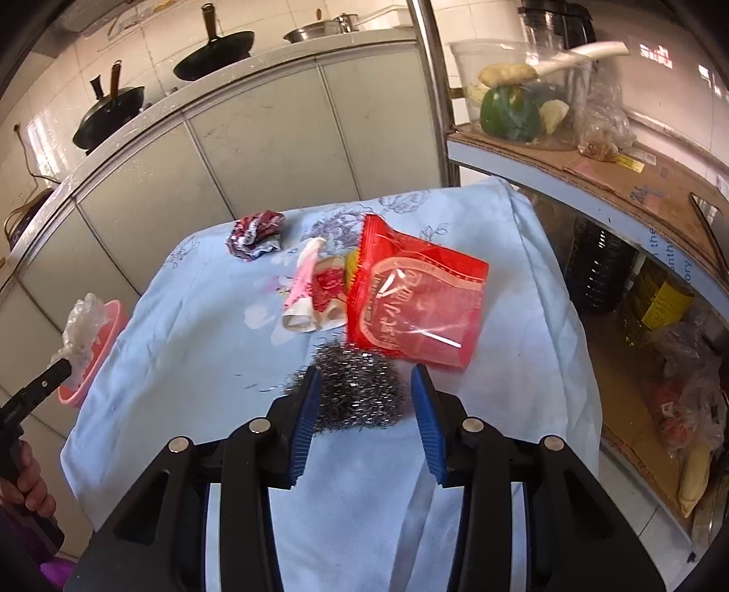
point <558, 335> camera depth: 152mm
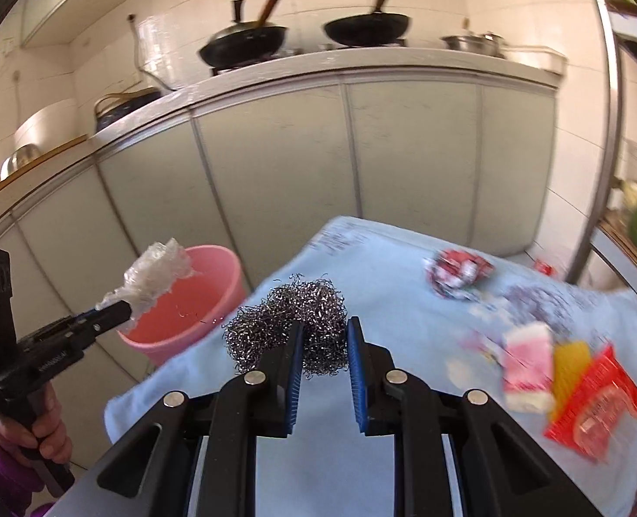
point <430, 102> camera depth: 584mm
